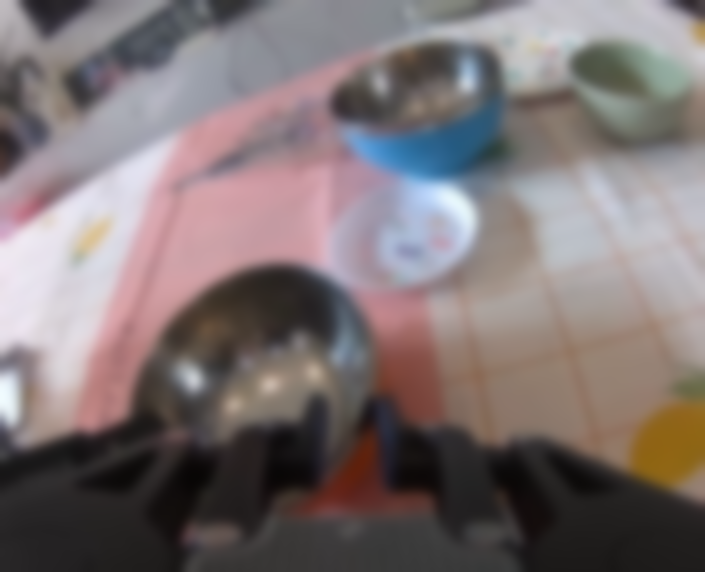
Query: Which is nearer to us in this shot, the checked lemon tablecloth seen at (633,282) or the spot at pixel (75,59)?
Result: the checked lemon tablecloth seen at (633,282)
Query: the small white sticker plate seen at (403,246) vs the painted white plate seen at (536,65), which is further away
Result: the painted white plate
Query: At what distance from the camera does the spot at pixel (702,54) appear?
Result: 31.1cm
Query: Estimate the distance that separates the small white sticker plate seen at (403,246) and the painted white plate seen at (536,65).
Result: 24.9cm
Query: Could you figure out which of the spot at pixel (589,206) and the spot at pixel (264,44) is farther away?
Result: the spot at pixel (264,44)
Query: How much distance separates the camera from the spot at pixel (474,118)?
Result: 25.9cm
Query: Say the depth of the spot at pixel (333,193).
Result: 36.1cm
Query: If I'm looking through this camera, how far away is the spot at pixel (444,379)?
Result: 23.0cm
